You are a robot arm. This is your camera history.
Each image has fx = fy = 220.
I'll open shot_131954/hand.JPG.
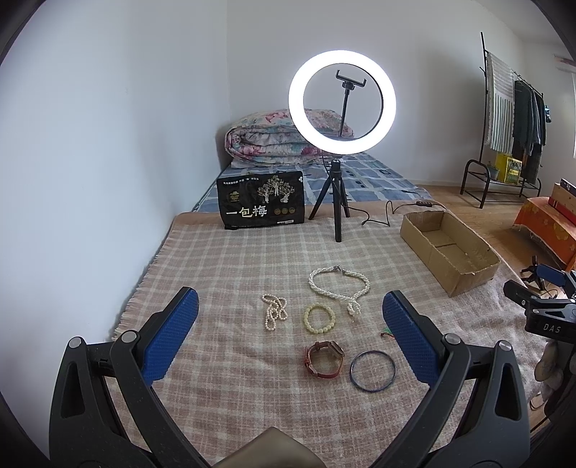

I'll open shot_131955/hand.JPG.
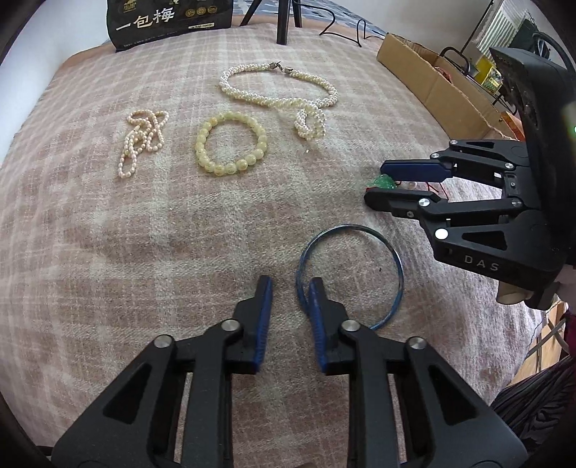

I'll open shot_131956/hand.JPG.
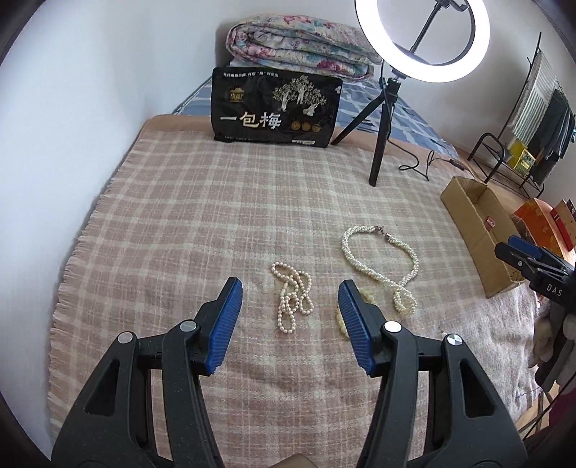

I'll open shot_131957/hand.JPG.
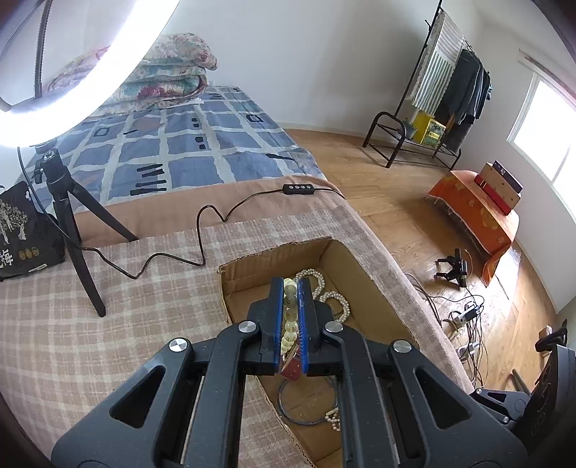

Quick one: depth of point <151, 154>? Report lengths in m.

0.466

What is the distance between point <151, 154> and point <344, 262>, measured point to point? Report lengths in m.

0.516

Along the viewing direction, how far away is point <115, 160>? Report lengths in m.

0.417

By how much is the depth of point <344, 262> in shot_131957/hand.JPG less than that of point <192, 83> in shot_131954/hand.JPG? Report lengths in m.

0.429

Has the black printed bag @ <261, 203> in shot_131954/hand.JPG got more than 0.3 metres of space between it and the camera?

yes

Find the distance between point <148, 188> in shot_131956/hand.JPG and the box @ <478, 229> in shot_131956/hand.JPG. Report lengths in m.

0.564

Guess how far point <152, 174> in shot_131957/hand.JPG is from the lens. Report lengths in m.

0.413

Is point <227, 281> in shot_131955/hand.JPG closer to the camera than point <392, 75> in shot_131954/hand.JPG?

yes

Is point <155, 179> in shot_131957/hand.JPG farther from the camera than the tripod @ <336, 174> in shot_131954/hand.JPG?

no

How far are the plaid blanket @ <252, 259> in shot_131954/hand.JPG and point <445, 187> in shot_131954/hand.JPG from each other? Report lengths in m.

2.181

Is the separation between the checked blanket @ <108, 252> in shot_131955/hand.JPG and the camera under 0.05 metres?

no

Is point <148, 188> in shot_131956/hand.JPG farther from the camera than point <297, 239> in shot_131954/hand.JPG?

no

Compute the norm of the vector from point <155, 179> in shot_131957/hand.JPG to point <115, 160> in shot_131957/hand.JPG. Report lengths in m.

0.169

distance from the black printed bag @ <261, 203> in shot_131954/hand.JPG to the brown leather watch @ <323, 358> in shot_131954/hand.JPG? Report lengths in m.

0.423

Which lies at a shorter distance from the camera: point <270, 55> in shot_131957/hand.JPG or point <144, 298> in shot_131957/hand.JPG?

point <144, 298> in shot_131957/hand.JPG

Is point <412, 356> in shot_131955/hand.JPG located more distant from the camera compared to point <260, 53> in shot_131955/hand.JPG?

no

